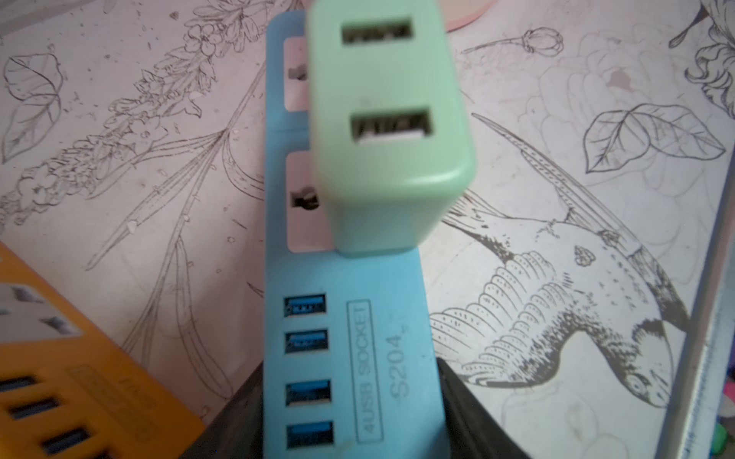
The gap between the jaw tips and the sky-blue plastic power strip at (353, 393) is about 30 millimeters.
